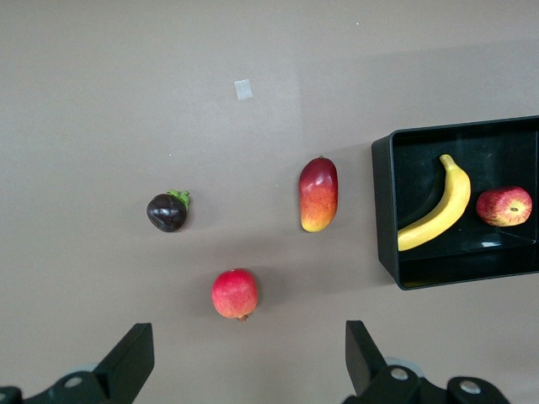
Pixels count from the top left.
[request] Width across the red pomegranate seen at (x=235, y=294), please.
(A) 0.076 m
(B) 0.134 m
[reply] (A)
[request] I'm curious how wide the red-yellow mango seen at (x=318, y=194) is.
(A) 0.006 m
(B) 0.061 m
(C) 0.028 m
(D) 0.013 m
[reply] (B)
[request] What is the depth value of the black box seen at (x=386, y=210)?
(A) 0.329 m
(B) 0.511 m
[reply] (B)
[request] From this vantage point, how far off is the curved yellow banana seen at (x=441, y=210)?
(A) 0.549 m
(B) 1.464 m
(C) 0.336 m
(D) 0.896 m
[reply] (A)
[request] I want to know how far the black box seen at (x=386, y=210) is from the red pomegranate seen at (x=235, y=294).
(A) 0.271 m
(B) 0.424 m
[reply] (A)
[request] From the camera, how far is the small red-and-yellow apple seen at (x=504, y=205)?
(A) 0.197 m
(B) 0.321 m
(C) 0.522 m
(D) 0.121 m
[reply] (C)
